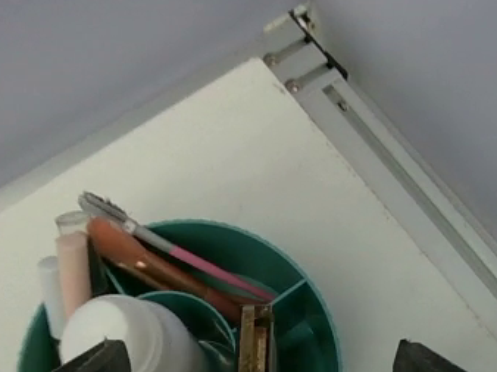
**Question:** With image x growing to the right, if the target is the metal rail seen at <441, 230> and the gripper is at the white bottle seen at <141, 356>, is the error (target x minus gripper x) negative or positive?
**Answer:** Positive

**Question:** If this photo were flipped top-to-bottom, on which side would the metal rail seen at <441, 230> appear, right or left?
**Answer:** Right

**Question:** Compared with the left side of the image, does the right side show less or more of the white bottle seen at <141, 356>?
**Answer:** Less

